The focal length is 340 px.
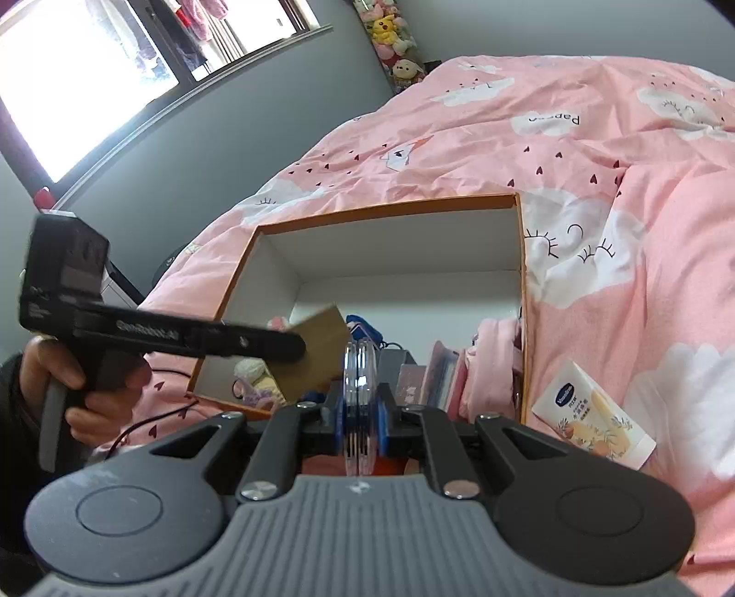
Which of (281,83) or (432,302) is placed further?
(281,83)

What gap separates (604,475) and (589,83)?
82.1cm

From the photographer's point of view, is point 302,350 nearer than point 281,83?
Yes

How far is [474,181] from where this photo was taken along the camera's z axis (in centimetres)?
44.2

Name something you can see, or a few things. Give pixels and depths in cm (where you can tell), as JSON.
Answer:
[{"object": "white cream packet", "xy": [592, 413], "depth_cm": 22.4}, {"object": "brown box", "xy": [322, 339], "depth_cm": 22.5}, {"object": "pink bedding", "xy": [597, 137]}, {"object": "thin cord", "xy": [152, 419]}, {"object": "round clear disc case", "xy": [359, 368]}]

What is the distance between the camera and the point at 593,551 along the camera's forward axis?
34 millimetres

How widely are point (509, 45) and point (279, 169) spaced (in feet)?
5.01

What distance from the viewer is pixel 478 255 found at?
0.36 metres

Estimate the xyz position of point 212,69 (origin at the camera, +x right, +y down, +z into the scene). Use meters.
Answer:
(-0.783, -1.260, 1.354)

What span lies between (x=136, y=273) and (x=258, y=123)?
92.3cm

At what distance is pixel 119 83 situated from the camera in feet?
3.47

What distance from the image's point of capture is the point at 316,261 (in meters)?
0.44

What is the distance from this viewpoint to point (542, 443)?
69mm

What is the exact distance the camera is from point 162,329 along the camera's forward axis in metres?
0.16

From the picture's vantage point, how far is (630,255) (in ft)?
0.94

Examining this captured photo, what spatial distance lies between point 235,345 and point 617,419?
28.1 cm

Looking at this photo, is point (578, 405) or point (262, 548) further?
point (578, 405)

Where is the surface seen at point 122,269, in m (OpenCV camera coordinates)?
(-1.027, -0.173, 1.219)
